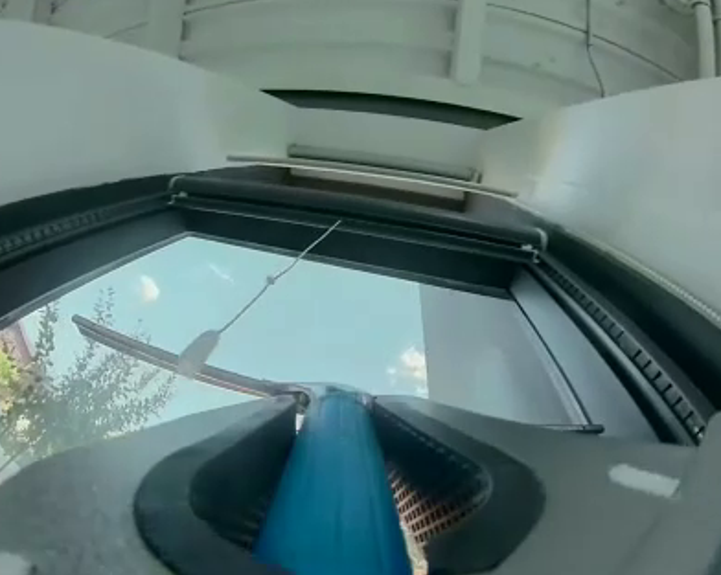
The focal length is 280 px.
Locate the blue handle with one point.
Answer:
(328, 507)

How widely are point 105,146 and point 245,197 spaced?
0.253m

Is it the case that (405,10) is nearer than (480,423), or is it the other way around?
(480,423)

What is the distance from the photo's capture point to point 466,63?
91.5 centimetres

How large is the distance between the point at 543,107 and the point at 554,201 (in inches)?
33.57

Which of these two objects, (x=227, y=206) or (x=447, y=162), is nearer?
(x=227, y=206)

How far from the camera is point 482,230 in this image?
411 mm

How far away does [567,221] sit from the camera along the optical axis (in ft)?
1.372

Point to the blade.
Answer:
(170, 357)

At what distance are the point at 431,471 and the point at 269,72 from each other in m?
1.458

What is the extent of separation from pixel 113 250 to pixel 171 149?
0.821 feet

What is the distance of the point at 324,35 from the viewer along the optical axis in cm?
105.8

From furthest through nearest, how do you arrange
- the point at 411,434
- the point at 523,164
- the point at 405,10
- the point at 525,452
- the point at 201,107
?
the point at 405,10
the point at 523,164
the point at 201,107
the point at 411,434
the point at 525,452

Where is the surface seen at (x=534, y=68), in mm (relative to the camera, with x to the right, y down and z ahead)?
(865, -1021, 1004)

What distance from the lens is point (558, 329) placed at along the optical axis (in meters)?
0.299

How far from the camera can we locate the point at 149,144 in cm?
38.8

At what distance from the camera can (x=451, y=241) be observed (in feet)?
1.325

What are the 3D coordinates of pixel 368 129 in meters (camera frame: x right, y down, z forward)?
(0.042, -0.617, 0.991)

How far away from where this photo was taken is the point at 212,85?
1.604 feet
